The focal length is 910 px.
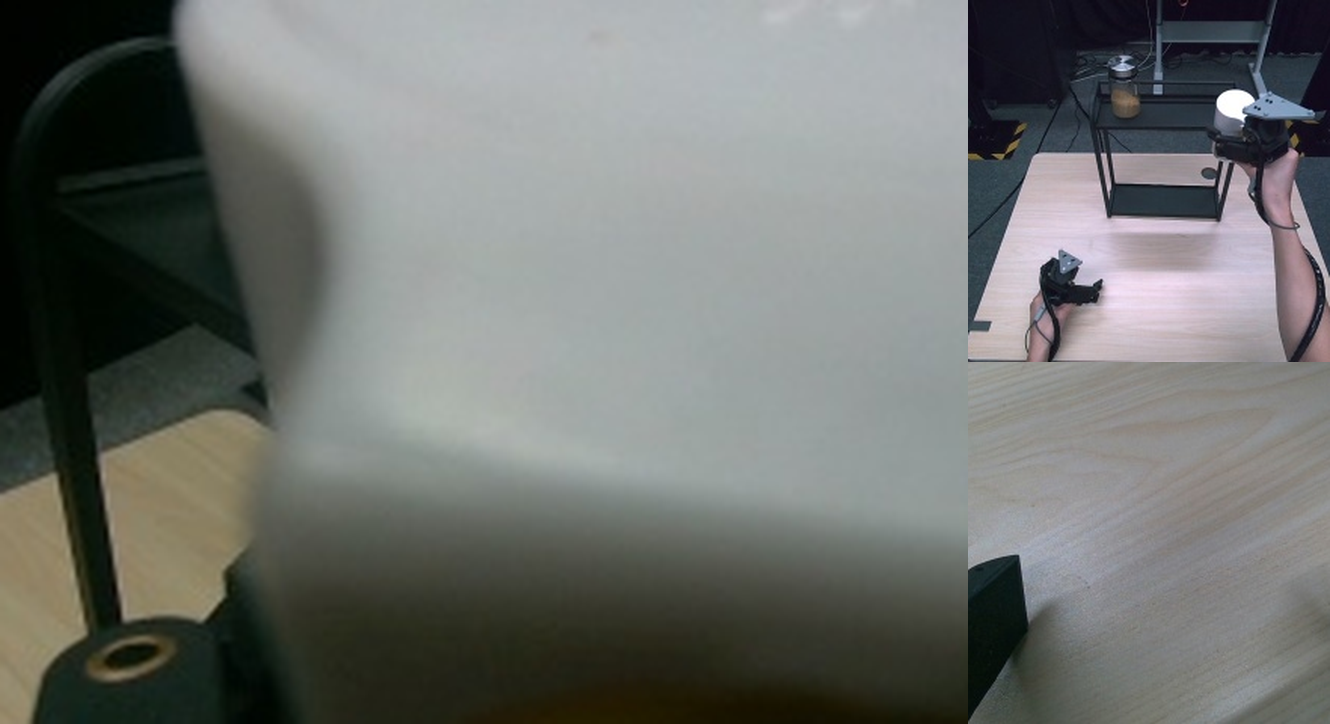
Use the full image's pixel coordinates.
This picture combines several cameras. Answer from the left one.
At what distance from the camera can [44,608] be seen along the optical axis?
51.0cm

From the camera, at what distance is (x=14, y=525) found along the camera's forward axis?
56.9cm

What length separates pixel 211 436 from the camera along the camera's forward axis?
673 mm

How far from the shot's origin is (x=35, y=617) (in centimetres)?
50.6

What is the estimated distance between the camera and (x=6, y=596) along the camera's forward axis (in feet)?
1.70

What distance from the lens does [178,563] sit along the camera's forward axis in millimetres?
553

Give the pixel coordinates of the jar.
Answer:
(885, 391)
